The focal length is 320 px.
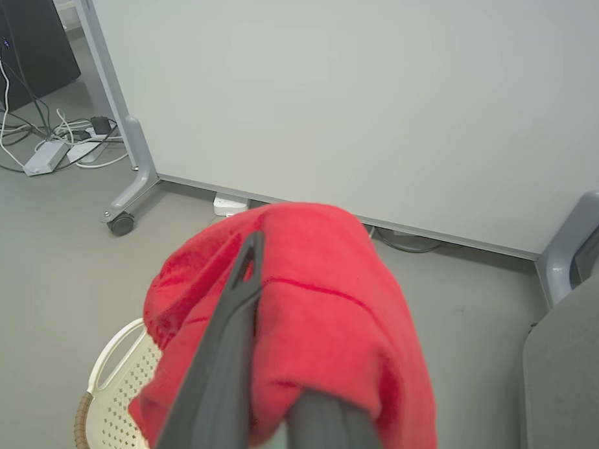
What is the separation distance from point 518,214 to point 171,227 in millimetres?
757

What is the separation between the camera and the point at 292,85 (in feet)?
1.877

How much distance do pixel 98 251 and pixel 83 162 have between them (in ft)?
1.579

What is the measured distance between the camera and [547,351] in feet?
1.298

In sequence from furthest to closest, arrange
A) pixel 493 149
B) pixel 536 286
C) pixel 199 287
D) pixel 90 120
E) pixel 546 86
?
pixel 90 120 → pixel 536 286 → pixel 493 149 → pixel 546 86 → pixel 199 287

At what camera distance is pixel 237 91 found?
61.3 centimetres

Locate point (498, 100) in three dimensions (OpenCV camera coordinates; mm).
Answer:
(297, -186, 493)

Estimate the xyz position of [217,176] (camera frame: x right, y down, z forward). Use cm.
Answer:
(-20.6, -12.0, 77.8)

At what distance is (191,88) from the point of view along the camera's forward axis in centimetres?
64.0

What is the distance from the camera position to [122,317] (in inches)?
23.74

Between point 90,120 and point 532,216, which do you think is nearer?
point 532,216

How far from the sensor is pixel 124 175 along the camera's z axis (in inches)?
38.27

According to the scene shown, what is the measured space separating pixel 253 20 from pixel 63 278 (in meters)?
0.671

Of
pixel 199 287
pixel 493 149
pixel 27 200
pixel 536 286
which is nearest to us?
pixel 199 287

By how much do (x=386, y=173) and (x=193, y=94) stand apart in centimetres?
42.7

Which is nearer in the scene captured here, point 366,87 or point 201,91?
point 366,87

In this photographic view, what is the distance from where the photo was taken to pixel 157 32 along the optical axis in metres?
0.582

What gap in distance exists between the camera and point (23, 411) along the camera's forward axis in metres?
0.467

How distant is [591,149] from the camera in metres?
0.496

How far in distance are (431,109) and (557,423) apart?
442mm

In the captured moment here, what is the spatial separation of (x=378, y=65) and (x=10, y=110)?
1.636 meters

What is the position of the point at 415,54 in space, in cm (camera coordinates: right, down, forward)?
(17.4, -25.5, 48.6)

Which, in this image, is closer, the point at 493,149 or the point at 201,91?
the point at 493,149
